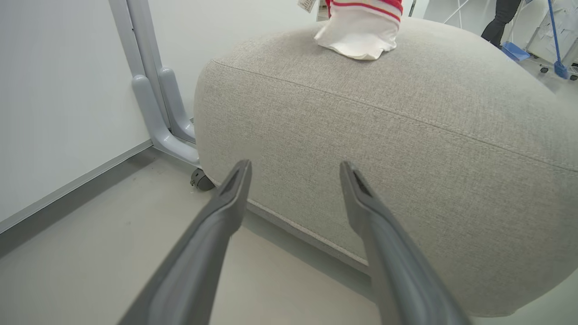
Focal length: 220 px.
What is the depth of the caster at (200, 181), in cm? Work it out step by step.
True size ~ 5.5 cm
Endpoints: (192, 172), (207, 190)
Apparent size = sqrt((207 - 192)**2 + (190 - 172)**2) = 23 px
Depth = focal length * true size / apparent size = 220 * 5.5 / 23 = 52.6 cm
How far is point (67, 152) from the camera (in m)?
0.406
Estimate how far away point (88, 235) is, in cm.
42.3
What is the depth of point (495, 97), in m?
0.232
